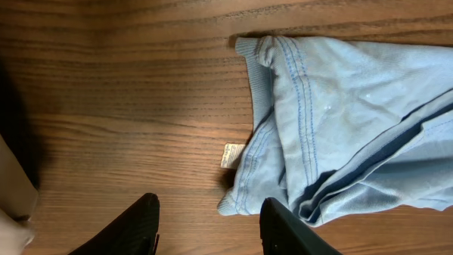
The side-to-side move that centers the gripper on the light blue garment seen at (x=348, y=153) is 4.8 inches to the right.
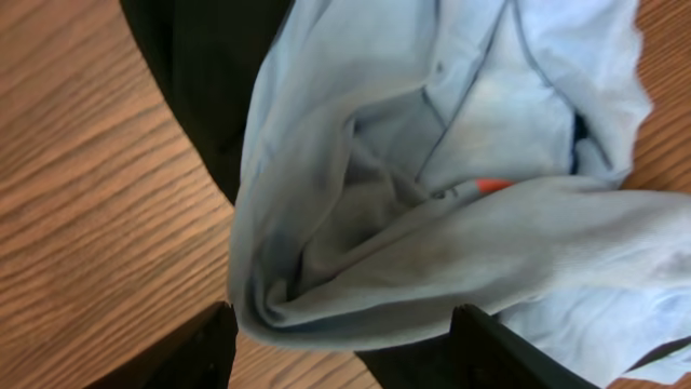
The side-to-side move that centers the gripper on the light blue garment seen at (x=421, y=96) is 1.5 inches to the right.
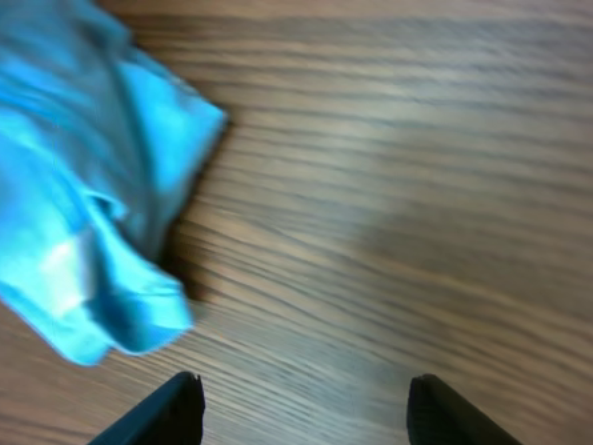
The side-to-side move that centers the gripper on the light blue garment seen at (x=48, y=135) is 4.2 inches to the left.
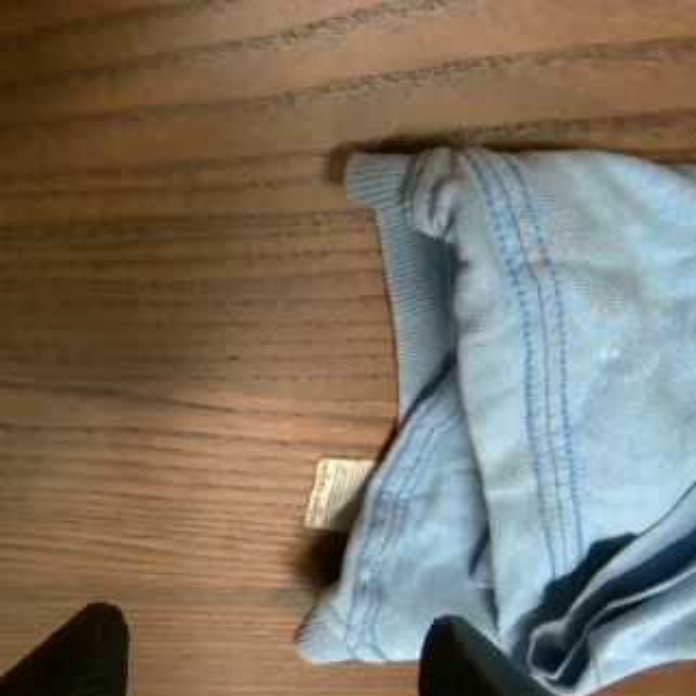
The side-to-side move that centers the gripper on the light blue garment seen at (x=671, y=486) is 4.7 inches to the right.
